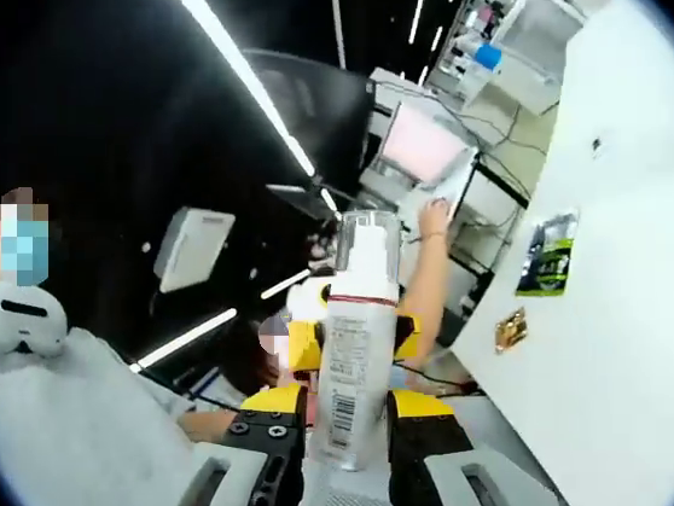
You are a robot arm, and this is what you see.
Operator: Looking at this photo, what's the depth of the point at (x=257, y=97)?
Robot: 2.05 m.
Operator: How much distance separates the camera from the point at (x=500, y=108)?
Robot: 2.57 m.
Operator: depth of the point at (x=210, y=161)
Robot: 2.33 m.
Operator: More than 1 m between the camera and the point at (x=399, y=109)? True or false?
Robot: False.
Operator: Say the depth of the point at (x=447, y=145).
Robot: 0.61 m.
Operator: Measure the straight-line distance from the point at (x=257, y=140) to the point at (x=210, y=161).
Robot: 0.70 m.
